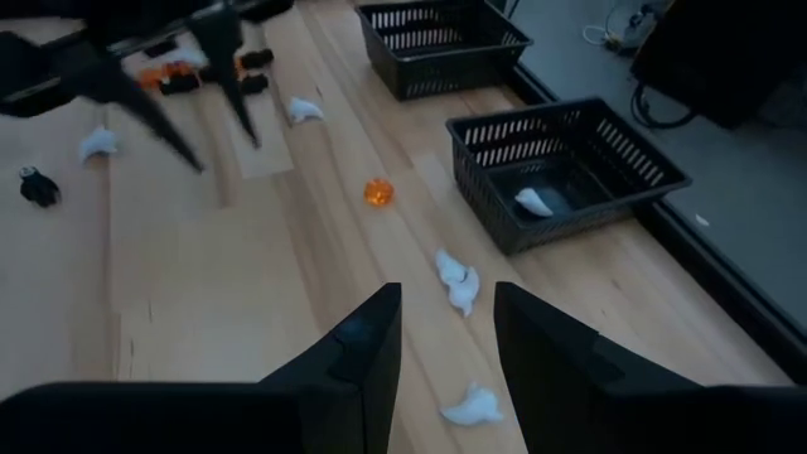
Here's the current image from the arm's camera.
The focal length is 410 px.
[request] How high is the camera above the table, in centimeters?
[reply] 23.9cm.
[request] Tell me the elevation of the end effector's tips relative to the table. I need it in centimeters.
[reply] 14.4cm.
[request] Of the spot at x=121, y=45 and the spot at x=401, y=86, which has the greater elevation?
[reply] The spot at x=121, y=45.
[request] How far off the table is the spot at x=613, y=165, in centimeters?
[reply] 2.2cm.
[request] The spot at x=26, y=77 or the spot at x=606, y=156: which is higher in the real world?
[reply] The spot at x=26, y=77.
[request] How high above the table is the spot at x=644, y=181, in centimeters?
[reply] 3.1cm.
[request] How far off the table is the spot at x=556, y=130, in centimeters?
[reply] 2.6cm.
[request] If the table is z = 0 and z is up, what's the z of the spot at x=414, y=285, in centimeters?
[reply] 0.0cm.
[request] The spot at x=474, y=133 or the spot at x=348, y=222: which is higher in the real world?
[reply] The spot at x=474, y=133.
